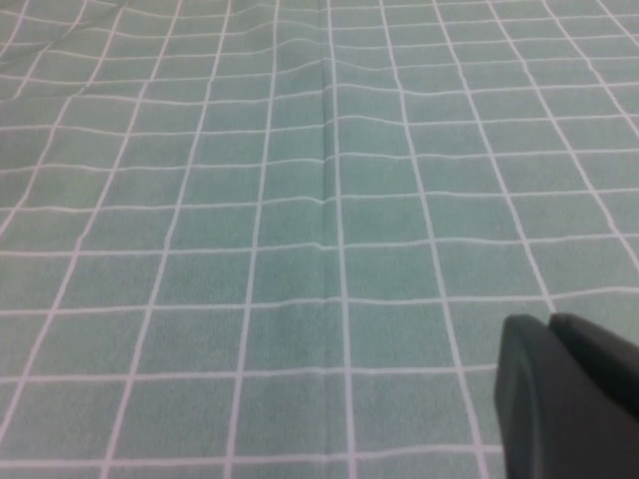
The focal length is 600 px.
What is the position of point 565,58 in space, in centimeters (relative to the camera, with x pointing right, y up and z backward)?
(19.0, 14.1, -45.5)

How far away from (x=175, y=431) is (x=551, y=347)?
183 millimetres

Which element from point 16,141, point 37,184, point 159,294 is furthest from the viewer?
point 16,141

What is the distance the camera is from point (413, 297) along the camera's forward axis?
288 mm

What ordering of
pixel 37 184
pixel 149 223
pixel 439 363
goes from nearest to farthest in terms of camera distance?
pixel 439 363, pixel 149 223, pixel 37 184

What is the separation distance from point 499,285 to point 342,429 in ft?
0.353

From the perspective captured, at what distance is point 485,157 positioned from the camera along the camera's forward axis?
1.208 ft

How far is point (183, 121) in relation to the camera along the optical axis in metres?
0.419

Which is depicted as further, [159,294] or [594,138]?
[594,138]

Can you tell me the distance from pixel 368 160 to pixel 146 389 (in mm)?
193

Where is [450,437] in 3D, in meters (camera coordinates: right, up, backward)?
(0.054, -0.074, -0.235)

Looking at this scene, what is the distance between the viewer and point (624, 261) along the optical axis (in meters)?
0.298

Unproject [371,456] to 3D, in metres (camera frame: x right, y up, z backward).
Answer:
(0.023, -0.080, -0.230)

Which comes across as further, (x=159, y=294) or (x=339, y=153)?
(x=339, y=153)

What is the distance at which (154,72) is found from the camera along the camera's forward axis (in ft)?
1.562

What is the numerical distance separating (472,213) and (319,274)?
3.73 inches

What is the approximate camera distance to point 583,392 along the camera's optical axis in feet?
0.264

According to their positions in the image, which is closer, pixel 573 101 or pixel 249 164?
pixel 249 164

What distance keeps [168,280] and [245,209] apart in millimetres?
65

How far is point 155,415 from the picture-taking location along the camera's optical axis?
0.249 m

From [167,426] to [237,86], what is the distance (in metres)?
0.284

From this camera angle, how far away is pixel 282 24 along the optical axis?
52.6 centimetres

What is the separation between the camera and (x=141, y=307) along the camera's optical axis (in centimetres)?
29.3
